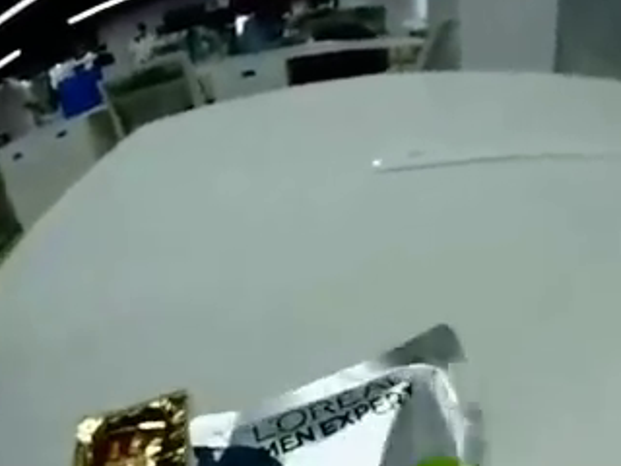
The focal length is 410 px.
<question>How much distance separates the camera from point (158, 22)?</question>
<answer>4.511 m</answer>
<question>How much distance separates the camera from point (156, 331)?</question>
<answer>0.221 m</answer>
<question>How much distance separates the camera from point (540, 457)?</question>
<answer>0.111 m</answer>
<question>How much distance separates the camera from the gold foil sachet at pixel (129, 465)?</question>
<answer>0.144 m</answer>
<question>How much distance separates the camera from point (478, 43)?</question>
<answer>2.379 m</answer>
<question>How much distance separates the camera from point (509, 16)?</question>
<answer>2.270 m</answer>
